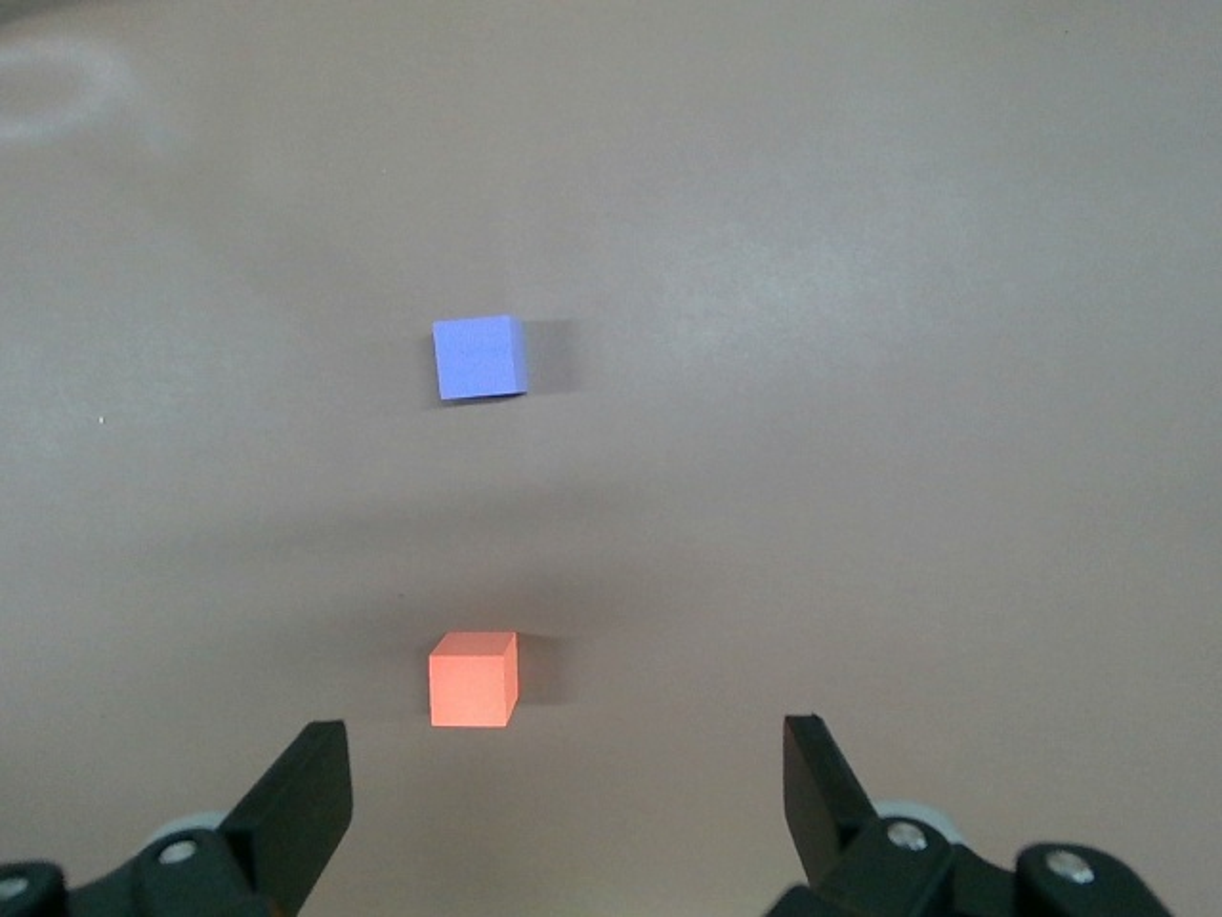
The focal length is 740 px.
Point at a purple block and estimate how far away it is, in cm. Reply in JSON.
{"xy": [476, 360], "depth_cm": 56.4}
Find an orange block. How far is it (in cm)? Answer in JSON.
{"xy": [472, 679], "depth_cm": 59.6}
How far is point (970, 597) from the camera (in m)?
0.631
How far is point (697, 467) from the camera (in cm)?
62.8
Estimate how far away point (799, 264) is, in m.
0.604
